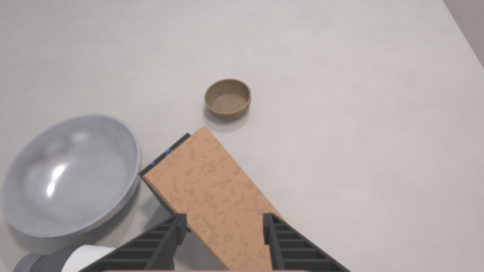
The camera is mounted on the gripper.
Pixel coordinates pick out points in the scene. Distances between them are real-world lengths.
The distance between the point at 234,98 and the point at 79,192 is 7.5 inches.
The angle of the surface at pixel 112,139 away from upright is 40 degrees.
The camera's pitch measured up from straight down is 35 degrees.
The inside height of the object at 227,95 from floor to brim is 0.7 inches.
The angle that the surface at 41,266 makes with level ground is 32 degrees.
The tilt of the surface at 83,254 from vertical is 54 degrees.
